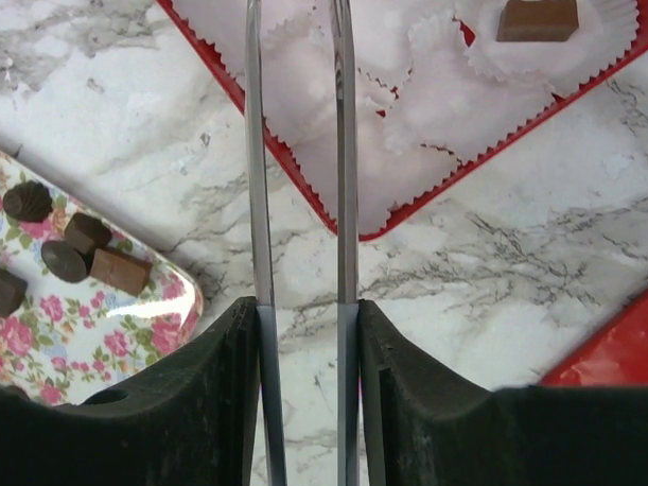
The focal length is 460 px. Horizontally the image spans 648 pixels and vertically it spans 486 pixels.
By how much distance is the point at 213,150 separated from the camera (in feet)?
0.96

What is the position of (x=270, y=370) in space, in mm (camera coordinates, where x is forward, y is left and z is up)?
(124, 14, -35)

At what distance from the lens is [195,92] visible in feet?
0.93

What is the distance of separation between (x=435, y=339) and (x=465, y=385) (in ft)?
0.76

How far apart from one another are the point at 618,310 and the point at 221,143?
0.27 m

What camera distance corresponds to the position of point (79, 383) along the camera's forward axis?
0.34 meters

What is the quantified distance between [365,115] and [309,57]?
4.5cm

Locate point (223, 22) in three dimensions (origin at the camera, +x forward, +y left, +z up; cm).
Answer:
(26.2, 5.7, 12.5)

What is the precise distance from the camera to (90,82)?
0.959ft

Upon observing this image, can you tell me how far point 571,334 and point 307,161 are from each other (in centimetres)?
19.7

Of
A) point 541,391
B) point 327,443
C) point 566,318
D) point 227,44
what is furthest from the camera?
point 327,443

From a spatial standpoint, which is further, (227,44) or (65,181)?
(65,181)

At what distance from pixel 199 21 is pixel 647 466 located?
276 millimetres

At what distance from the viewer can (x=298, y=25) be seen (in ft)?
0.82

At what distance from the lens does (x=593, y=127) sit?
0.846 ft

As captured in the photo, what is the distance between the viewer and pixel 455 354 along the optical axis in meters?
0.30

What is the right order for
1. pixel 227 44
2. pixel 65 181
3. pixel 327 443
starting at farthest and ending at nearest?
pixel 327 443 → pixel 65 181 → pixel 227 44

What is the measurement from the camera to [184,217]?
305 millimetres

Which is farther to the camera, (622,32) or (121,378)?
(121,378)

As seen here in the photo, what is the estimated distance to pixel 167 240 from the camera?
0.31 metres

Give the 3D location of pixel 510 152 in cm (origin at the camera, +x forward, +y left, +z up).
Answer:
(26.7, -10.9, 5.3)

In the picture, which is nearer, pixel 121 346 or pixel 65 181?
pixel 65 181

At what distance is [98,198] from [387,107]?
201 millimetres
